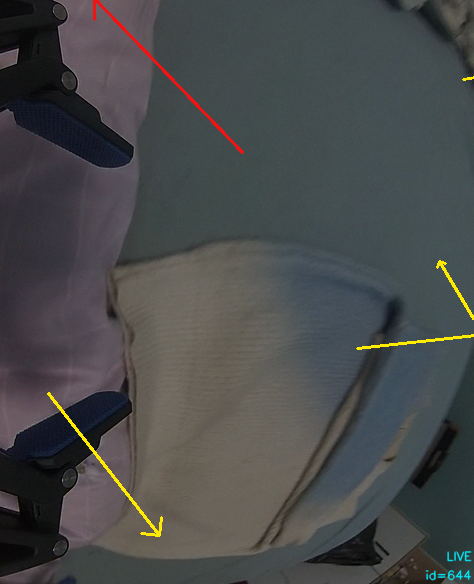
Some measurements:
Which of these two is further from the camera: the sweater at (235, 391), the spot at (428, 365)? the spot at (428, 365)
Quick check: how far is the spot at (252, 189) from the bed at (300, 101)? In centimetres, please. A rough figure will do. 12 cm
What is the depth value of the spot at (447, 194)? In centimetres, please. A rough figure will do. 39 cm
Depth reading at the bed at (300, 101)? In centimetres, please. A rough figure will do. 25 cm
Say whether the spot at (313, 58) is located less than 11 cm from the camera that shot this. no
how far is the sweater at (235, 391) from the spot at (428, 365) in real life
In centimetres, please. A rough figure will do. 40 cm
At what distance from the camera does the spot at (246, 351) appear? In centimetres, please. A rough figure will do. 28 cm
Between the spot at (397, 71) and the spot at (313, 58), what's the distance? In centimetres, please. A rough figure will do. 20 cm
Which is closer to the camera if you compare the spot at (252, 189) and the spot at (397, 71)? the spot at (252, 189)
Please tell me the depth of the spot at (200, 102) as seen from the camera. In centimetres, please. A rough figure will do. 22 cm
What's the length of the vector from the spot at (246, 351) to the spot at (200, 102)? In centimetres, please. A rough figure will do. 25 cm
